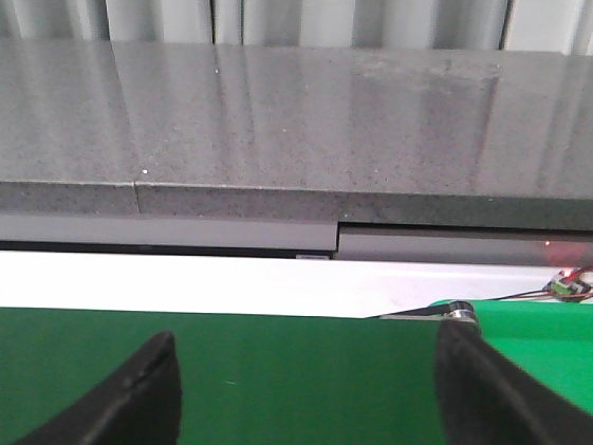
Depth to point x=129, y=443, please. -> The depth at point x=129, y=443 is 0.084 m.
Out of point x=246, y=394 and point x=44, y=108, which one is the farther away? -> Of the two, point x=246, y=394 and point x=44, y=108, the farther is point x=44, y=108.
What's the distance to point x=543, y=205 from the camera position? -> The camera is separated from point x=543, y=205 by 0.546 m.
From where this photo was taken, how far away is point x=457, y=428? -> The depth at point x=457, y=428 is 0.101 m.
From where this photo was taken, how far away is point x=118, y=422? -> The camera is separated from point x=118, y=422 by 0.080 m.
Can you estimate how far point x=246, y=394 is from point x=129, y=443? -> The distance from point x=129, y=443 to point x=246, y=394 is 0.283 m.
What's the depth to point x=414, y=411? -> The distance from the camera to point x=414, y=411 is 0.345 m.
